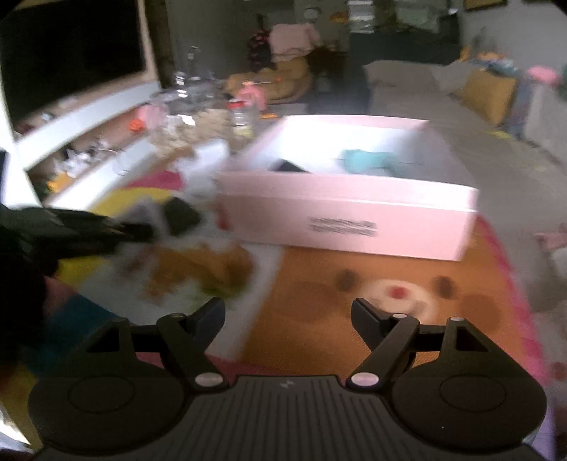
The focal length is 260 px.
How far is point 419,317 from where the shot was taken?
6.12 inches

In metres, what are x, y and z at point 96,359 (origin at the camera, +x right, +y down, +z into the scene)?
(-0.053, 0.033, 0.053)

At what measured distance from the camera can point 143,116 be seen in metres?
2.226

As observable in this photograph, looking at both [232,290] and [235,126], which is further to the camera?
[235,126]

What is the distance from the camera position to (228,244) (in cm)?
24.0

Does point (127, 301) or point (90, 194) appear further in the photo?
point (90, 194)

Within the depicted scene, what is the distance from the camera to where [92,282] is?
0.708ft

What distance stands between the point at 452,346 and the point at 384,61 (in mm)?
2180

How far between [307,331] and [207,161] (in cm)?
28.7

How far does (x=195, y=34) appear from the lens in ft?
7.950

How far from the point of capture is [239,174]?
0.193 meters

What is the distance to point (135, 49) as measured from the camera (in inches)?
70.58

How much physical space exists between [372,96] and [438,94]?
0.509 meters

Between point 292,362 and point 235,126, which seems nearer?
point 292,362

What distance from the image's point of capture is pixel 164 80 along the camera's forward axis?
2370 millimetres

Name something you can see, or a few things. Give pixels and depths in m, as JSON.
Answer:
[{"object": "box", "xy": [347, 220], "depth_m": 0.192}]

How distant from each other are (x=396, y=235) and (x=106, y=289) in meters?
0.260

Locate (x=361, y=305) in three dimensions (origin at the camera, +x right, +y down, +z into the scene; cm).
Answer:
(3.4, 3.0, 11.6)
